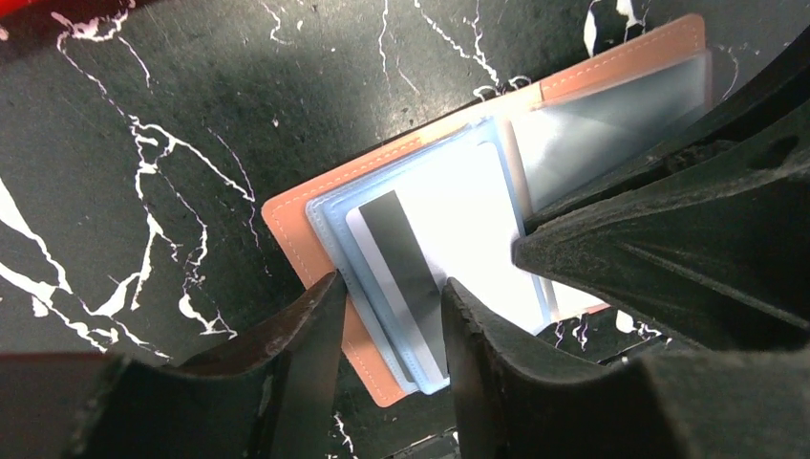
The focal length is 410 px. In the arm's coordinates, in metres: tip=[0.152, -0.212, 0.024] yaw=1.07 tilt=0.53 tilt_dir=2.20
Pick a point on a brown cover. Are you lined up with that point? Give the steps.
Brown cover: at (671, 43)
Spot straight below the gripper: (390, 281)
Error right in the image ≈ 0.102 m
Error up in the image ≈ 0.081 m
Image right, in the arm's axes = (cos(yaw), sin(yaw)) = (cos(1.07), sin(1.07)) = (0.480, 0.877)
Image up, in the arm's axes = (-sin(yaw), cos(yaw)) = (-0.877, 0.480)
Move = error right × image right + error up × image up = 0.102 × (0.480, 0.877) + 0.081 × (-0.877, 0.480) = (-0.022, 0.128) m
Goal = tip + move = (0.152, -0.212) + (-0.022, 0.128) = (0.130, -0.084) m
Distance to move = √((-0.022)² + 0.128²) = 0.130 m
Lined up (within 0.02 m)? 0.130 ≥ 0.02, so no
